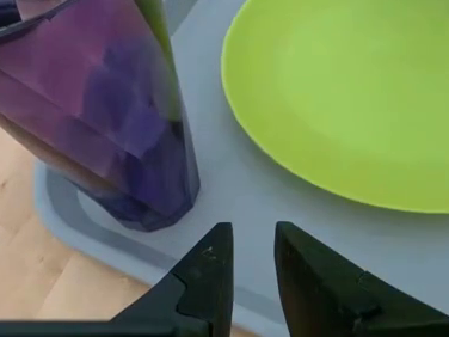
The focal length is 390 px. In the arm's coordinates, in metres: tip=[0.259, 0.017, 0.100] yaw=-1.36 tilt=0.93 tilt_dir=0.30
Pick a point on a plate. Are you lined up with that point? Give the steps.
Plate: pixel (411, 65)
Spot straight below the gripper: (265, 322)
Offset right in the image ≈ 0.111 m
Offset up in the image ≈ 0.166 m
Image right, in the arm's axes = (cos(yaw), sin(yaw)) = (cos(-1.36), sin(-1.36)) = (0.209, -0.978)
Image up, in the arm's axes = (-sin(yaw), cos(yaw)) = (0.978, 0.209)
Move = offset right × image right + offset up × image up = 0.111 × (0.209, -0.978) + 0.166 × (0.978, 0.209) = (0.186, -0.074) m
New position = tip + move = (0.259, 0.017) + (0.186, -0.074) = (0.445, -0.057) m
Distance to move = √(0.186² + (-0.074)²) = 0.200 m
Lined up (within 0.02 m)? 0.200 ≥ 0.02, so no
